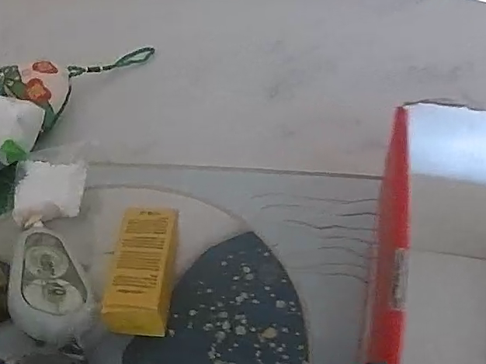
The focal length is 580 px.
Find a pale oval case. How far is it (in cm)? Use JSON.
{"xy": [48, 282], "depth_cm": 32.7}
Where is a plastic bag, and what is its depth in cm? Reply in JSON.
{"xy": [0, 127], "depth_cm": 36.7}
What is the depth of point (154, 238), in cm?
33.0
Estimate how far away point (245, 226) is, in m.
0.370
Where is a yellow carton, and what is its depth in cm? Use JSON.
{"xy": [140, 271], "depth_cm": 31.7}
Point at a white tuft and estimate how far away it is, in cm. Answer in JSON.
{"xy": [50, 185], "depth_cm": 38.1}
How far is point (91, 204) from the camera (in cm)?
39.4
